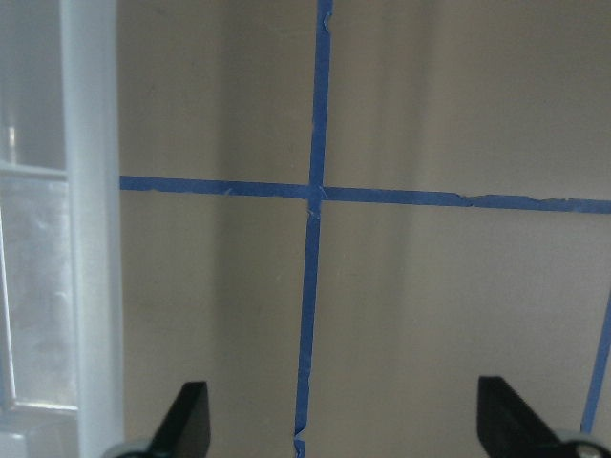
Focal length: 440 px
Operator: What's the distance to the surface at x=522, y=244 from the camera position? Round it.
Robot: ~0.33 meters
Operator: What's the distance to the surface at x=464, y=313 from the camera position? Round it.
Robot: ~0.34 meters
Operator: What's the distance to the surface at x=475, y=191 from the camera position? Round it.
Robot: ~0.32 meters
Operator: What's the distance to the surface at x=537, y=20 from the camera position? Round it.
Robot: ~0.29 meters
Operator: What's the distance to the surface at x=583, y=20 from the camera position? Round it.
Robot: ~0.29 meters
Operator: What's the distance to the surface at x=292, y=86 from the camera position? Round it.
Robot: ~0.30 meters
